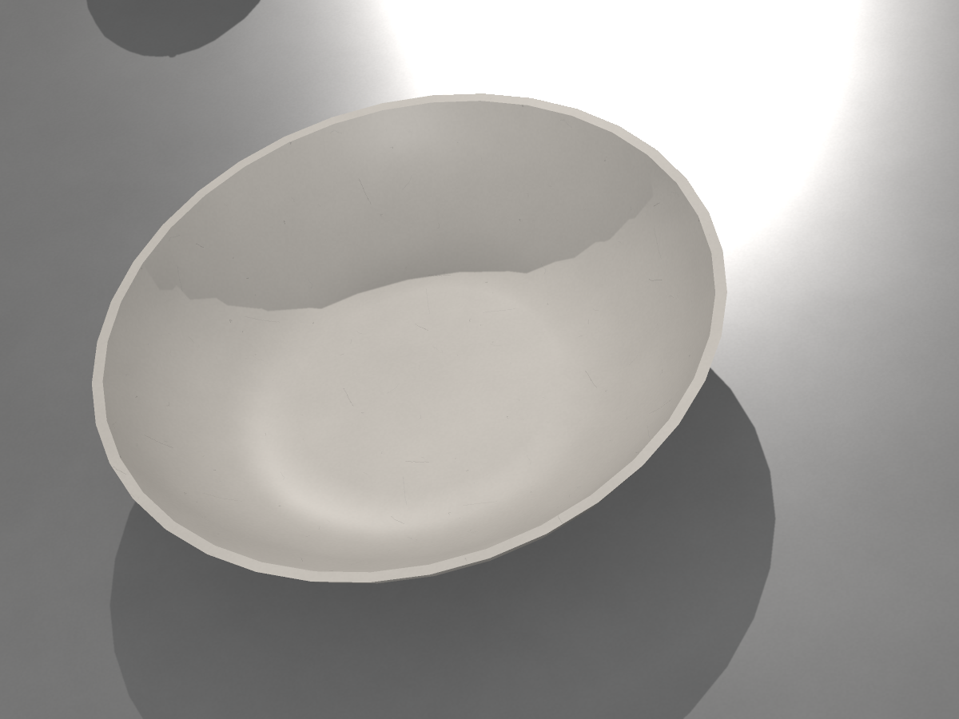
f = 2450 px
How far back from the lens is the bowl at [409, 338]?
26.4in
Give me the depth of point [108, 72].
30.7in
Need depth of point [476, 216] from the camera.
27.1in
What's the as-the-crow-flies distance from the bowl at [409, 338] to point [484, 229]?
1.6in
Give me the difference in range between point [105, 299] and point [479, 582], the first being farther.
3.7in
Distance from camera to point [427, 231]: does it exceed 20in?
yes
